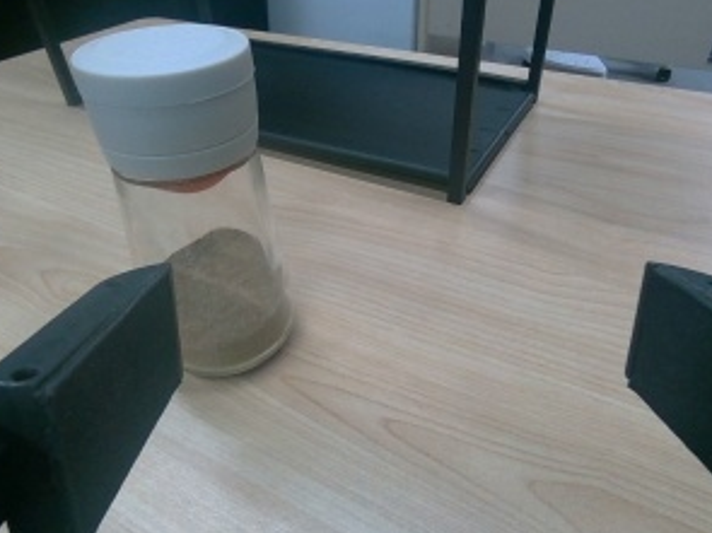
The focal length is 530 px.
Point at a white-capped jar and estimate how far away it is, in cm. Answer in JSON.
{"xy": [165, 85], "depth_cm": 17.9}
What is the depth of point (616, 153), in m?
0.468
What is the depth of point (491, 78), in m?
0.573
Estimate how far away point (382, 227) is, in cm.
36.7
